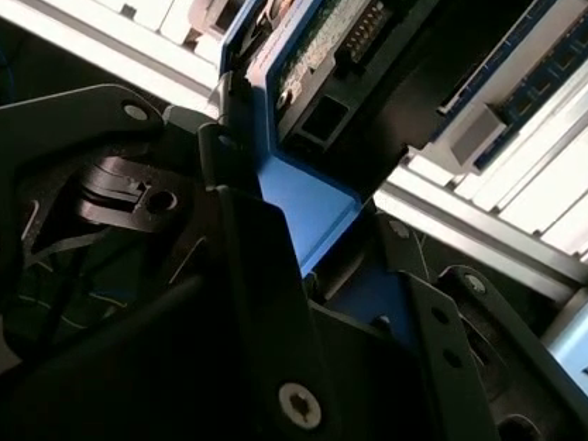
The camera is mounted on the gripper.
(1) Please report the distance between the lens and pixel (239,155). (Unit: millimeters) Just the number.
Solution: 114
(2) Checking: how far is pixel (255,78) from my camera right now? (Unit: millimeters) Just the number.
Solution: 153
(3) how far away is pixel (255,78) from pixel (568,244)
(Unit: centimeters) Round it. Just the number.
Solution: 35
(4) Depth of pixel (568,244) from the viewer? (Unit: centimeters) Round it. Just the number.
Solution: 43
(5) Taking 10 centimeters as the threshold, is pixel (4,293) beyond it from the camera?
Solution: no
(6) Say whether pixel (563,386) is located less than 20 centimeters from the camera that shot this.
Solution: yes
